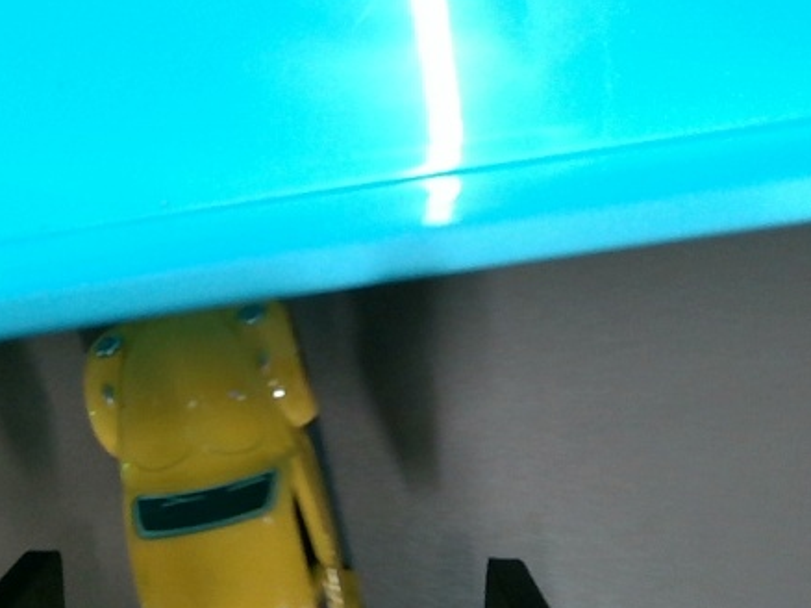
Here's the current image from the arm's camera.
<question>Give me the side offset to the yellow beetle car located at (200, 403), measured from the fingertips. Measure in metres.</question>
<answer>0.014 m to the left to line up with the yellow beetle car located at (200, 403).</answer>
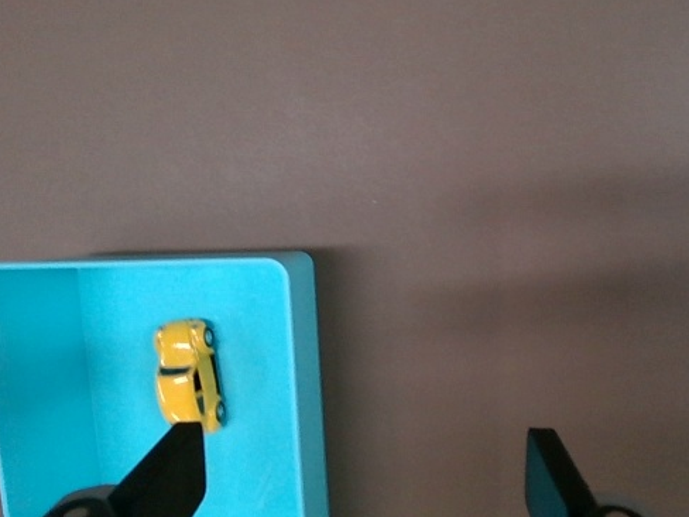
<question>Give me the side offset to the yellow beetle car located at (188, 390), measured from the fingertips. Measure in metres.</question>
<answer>0.171 m to the left to line up with the yellow beetle car located at (188, 390).</answer>
